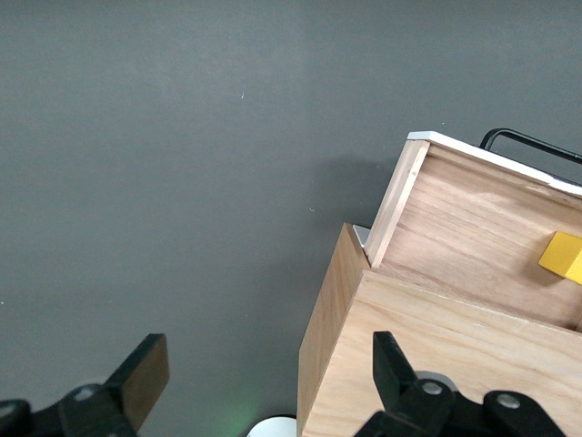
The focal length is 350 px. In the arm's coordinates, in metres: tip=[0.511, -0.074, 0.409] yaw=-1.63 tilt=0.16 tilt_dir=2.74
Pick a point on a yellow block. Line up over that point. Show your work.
Yellow block: at (560, 259)
Spot straight below the gripper: (301, 199)
Offset right in the picture ≈ 0.319 m
Offset up in the picture ≈ -0.052 m
Picture right, in the arm's axes = (cos(yaw), sin(yaw)) = (cos(-1.63), sin(-1.63)) = (-0.059, -0.998)
Picture up, in the arm's axes = (-sin(yaw), cos(yaw)) = (0.998, -0.059)
Move = offset right × picture right + offset up × picture up = 0.319 × (-0.059, -0.998) + (-0.052) × (0.998, -0.059) = (-0.071, -0.315) m
Target = tip + move = (0.511, -0.074) + (-0.071, -0.315) = (0.440, -0.389) m
Distance to move = √((-0.071)² + (-0.315)²) = 0.323 m
Lined up to begin with (within 0.02 m)? 0.323 ≥ 0.02, so no
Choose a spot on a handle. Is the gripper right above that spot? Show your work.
Handle: at (512, 134)
Spot straight below the gripper: (301, 199)
Offset right in the picture ≈ 0.245 m
Offset up in the picture ≈ 0.097 m
Picture right, in the arm's axes = (cos(yaw), sin(yaw)) = (cos(-1.63), sin(-1.63)) = (-0.059, -0.998)
Picture up, in the arm's axes = (-sin(yaw), cos(yaw)) = (0.998, -0.059)
Move = offset right × picture right + offset up × picture up = 0.245 × (-0.059, -0.998) + 0.097 × (0.998, -0.059) = (0.082, -0.250) m
Target = tip + move = (0.511, -0.074) + (0.082, -0.250) = (0.593, -0.324) m
Distance to move = √(0.082² + (-0.250)²) = 0.263 m
Lined up (within 0.02 m)? 0.263 ≥ 0.02, so no
